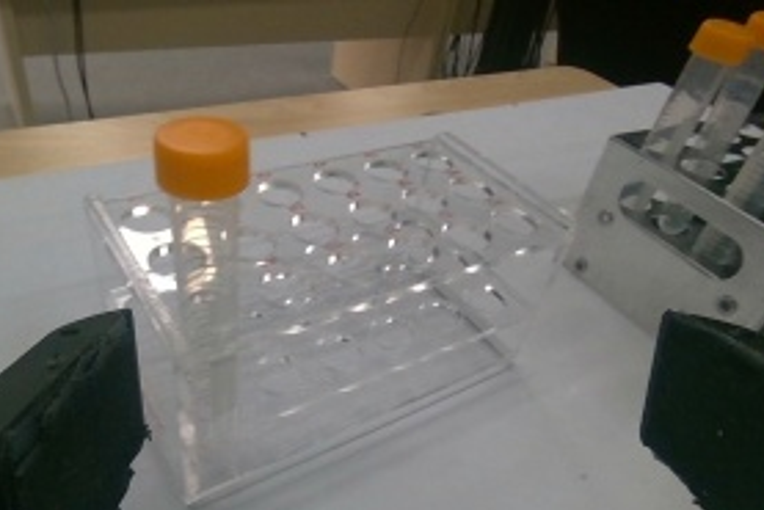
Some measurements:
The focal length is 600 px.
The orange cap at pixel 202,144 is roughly 19 millimeters across.
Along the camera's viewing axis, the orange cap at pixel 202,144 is 126 millimeters out.
